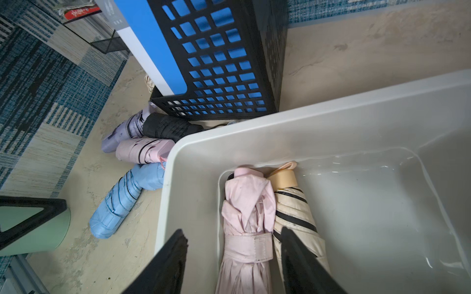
In terms of horizontal position, is the gripper to the right of the cream striped umbrella @ (295, 211)?
Options: Yes | No
No
what side of the storage box @ (306, 119) is the gripper on, horizontally speaking, in this image?
Options: left | right
left
On which side of the pink umbrella @ (248, 203) do the gripper's jaws appear in the photo, left or right?
Options: left | right
left
In the wrist camera image, which vertical direction is the storage box @ (306, 119) from the cream striped umbrella @ (295, 211)? Reply with down or up.
Options: down | up
up
